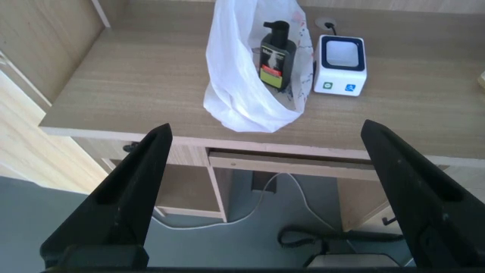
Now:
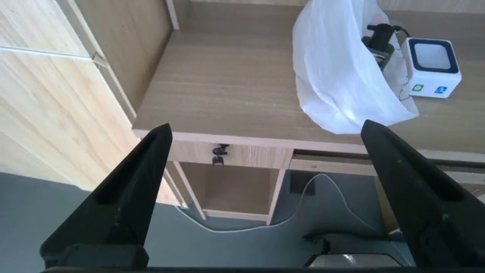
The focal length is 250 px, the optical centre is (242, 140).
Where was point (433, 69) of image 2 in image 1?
[340, 66]
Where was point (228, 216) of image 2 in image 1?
[185, 213]
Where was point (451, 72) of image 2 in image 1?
[357, 70]
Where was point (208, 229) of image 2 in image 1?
[166, 226]
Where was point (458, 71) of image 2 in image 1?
[364, 69]
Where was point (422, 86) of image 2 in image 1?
[331, 83]
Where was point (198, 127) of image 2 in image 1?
[103, 124]
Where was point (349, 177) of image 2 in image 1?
[312, 176]
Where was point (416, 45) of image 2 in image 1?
[328, 43]
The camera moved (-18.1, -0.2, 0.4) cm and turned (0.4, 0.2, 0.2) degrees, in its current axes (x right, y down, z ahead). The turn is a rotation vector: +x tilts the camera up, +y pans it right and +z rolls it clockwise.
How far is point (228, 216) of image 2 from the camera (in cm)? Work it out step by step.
In image 1: (185, 213)
Lens distortion: small
Without the rotation = (185, 213) rotated by (-0.4, -0.2, -0.2) degrees = (184, 215)
Disparity in x = 184 - 228 = -44 px
Pixels from centre = 184 - 242 = -58 px
Depth = (focal length × move right - pixels from centre × move ahead) / disparity = (250 × (-18.1) - (-58) × 0.4) / (-44) = (-4525 - (-23.2)) / (-44) = -4501.8 / (-44) = 102.3 cm
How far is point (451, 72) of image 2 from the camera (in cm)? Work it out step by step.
In image 1: (357, 70)
Lens distortion: small
Without the rotation = (357, 70) rotated by (-0.4, -0.2, -0.2) degrees = (355, 72)
Disparity in x = 355 - 451 = -96 px
Pixels from centre = 355 - 242 = 113 px
Depth = (focal length × move right - pixels from centre × move ahead) / disparity = (250 × (-18.1) - 113 × 0.4) / (-96) = (-4525 - 45.2) / (-96) = -4570.2 / (-96) = 47.6 cm
